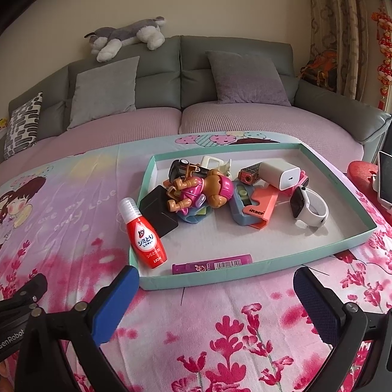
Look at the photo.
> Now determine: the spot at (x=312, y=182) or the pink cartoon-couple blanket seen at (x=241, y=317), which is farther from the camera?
spot at (x=312, y=182)
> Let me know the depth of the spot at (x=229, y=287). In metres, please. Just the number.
0.158
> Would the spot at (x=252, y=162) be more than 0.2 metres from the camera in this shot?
Yes.
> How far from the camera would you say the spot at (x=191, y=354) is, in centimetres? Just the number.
10.7
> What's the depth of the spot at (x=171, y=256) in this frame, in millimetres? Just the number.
194
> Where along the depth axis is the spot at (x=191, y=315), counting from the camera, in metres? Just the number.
0.139
